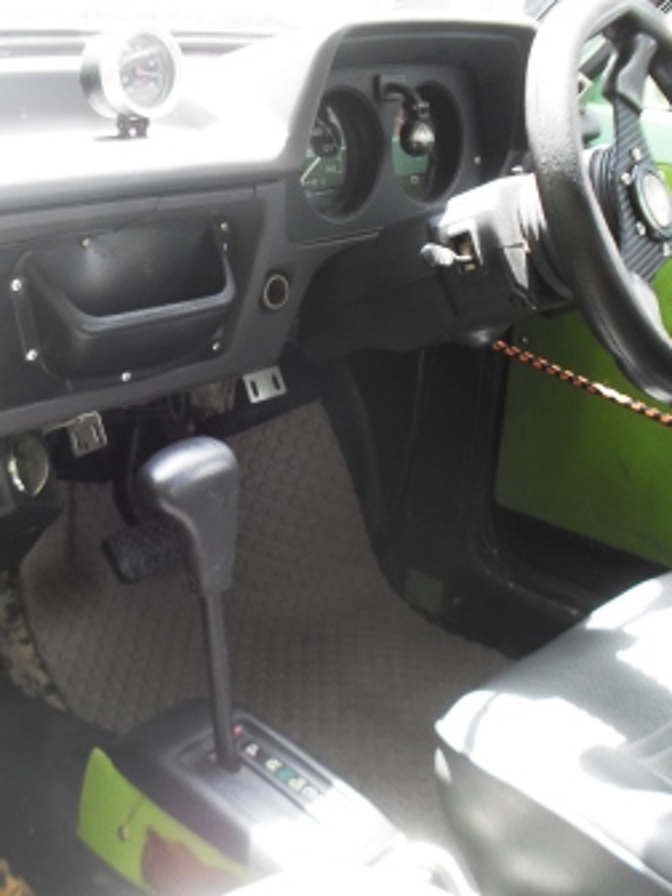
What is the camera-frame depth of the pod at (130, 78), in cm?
93.0
